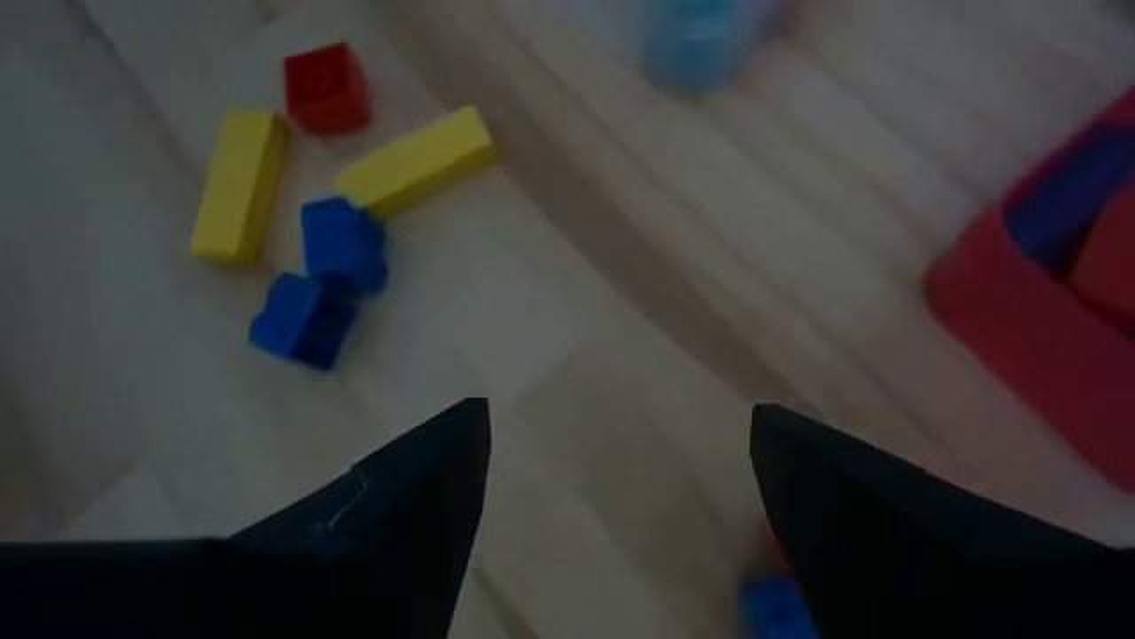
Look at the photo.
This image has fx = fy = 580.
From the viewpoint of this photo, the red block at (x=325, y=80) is 26.3 cm away.
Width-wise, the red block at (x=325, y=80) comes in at 3.5 cm.
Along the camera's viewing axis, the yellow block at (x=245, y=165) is 26.4 cm out.
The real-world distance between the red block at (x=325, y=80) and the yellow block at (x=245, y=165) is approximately 5.4 cm.
